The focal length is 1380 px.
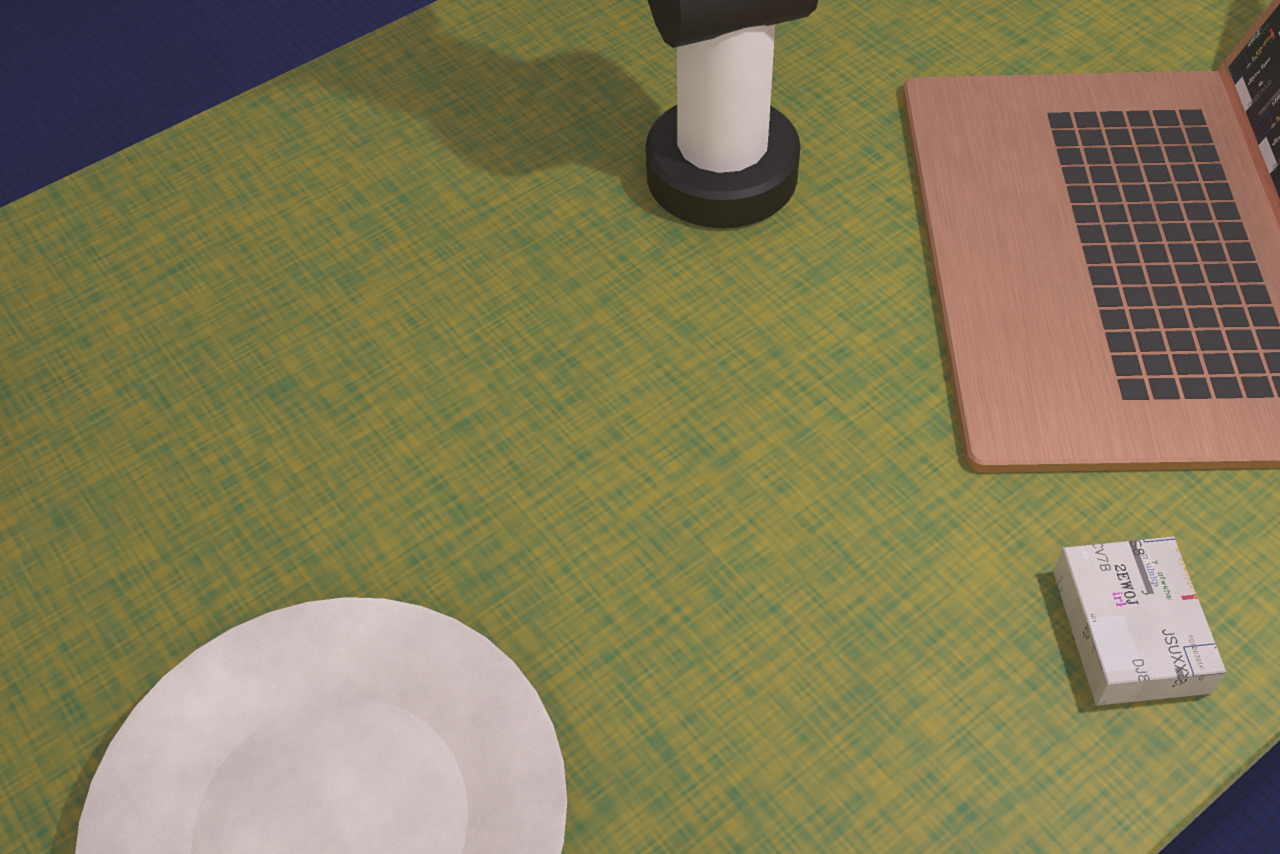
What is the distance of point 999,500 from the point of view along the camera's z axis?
820mm

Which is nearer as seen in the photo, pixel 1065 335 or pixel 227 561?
pixel 227 561

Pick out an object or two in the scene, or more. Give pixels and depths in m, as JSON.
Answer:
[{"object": "box", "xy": [1137, 621], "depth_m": 0.740}]

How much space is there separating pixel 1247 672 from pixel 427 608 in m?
0.45

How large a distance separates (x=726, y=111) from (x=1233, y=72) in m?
0.40

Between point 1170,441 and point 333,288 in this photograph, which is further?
point 333,288

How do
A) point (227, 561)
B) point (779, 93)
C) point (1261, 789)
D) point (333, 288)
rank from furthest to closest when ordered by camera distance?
point (1261, 789) > point (779, 93) > point (333, 288) > point (227, 561)

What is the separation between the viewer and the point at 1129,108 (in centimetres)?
100.3

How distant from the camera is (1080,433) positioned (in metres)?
0.83

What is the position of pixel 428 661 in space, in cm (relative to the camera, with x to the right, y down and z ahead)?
(-11.6, 12.8, 75.3)

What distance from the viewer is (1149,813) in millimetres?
705

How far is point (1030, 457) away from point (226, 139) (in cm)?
62.5

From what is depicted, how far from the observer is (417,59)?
1.08m

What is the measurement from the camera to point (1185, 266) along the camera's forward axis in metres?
0.91

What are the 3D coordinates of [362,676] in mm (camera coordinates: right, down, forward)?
(-152, 137, 754)

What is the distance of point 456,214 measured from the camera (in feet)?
3.20

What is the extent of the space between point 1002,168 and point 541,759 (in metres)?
0.54

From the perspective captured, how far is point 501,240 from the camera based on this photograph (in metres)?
0.96
